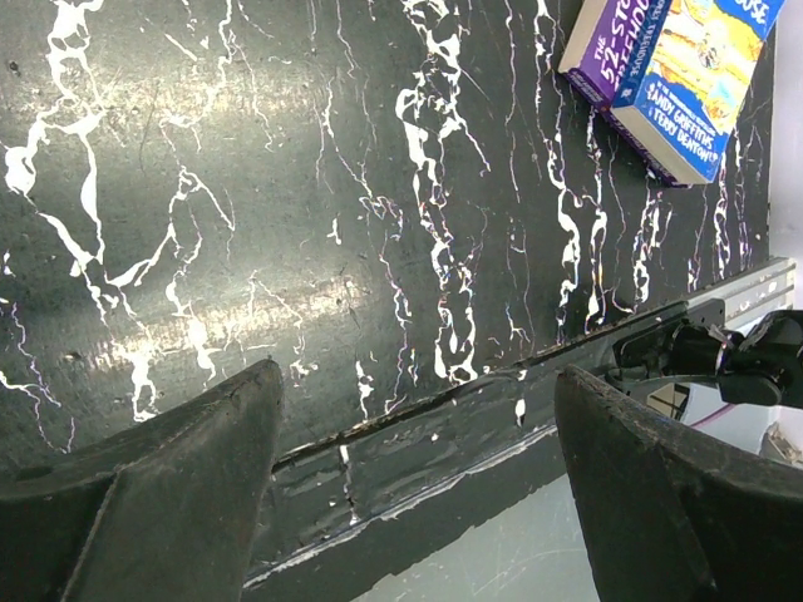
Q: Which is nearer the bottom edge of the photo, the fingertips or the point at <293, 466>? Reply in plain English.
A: The point at <293, 466> is closer to the bottom edge than the fingertips.
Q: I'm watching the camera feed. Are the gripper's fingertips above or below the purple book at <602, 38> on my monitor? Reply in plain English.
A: In the image, the gripper's fingertips are below the purple book at <602, 38>.
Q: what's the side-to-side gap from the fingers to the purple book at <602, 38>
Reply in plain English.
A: Estimate: 14.1 centimeters to the right.
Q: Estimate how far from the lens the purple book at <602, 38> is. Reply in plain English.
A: The camera is 42.3 centimeters from the purple book at <602, 38>.
